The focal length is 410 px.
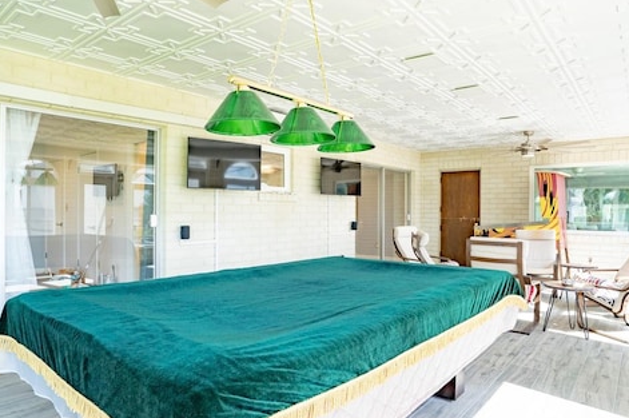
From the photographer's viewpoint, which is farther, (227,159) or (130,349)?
(227,159)

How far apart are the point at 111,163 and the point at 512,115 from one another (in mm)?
5428

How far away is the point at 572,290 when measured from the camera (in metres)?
4.79

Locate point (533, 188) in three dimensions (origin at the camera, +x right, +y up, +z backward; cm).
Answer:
(427, 39, -845)

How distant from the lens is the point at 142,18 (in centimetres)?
283

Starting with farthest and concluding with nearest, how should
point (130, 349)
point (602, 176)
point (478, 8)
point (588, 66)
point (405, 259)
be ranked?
1. point (602, 176)
2. point (405, 259)
3. point (588, 66)
4. point (478, 8)
5. point (130, 349)

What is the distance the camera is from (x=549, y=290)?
7.53 metres

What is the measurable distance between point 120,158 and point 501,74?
13.9 ft

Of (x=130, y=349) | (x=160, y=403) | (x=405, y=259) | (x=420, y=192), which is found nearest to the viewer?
(x=160, y=403)

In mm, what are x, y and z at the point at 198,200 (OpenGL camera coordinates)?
(-1435, 97, -4857)

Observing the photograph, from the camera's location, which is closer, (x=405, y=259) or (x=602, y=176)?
(x=405, y=259)

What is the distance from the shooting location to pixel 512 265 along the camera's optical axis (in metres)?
5.17

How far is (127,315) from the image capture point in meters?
1.73

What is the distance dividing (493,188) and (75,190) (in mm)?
7880

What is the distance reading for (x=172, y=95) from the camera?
4.61m

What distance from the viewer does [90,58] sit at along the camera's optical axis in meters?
3.57

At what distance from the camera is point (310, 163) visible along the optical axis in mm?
6578

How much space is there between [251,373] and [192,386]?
175mm

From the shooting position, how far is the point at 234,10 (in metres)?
2.77

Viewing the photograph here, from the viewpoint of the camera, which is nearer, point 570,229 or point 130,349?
point 130,349

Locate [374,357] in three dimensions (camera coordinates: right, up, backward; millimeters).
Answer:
(233, -591, -1640)

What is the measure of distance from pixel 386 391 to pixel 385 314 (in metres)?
0.32

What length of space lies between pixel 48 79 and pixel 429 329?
3831 mm
